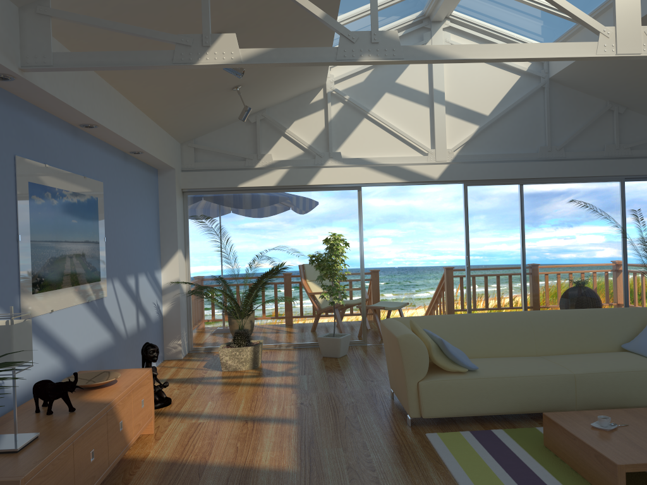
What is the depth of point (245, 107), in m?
5.58
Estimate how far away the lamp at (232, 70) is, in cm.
425.1
